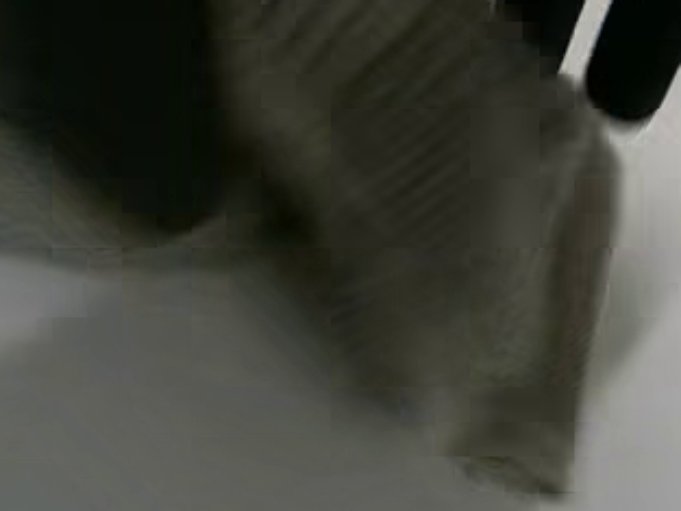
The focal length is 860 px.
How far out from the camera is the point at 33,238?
13.9 centimetres

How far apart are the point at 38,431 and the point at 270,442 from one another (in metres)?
0.03

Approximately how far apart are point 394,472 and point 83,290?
0.06 m

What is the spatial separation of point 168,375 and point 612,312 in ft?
0.32

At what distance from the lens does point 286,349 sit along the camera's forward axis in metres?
0.14

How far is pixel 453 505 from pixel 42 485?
60mm

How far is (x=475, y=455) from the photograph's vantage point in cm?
14.5

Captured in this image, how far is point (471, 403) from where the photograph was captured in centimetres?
15.1

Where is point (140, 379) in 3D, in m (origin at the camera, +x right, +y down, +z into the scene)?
(-0.029, 0.018, 0.131)

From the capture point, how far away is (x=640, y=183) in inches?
8.76

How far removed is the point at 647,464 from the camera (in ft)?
0.52

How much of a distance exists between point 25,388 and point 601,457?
0.10 metres

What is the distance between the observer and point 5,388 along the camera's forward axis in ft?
0.40

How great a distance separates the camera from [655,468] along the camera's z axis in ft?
0.52

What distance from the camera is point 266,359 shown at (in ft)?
0.46

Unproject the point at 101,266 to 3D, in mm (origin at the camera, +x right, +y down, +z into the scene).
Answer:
(-37, 1, 141)

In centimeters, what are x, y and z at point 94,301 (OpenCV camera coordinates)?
(-3.7, 0.7, 13.7)

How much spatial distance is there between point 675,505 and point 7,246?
4.83 inches
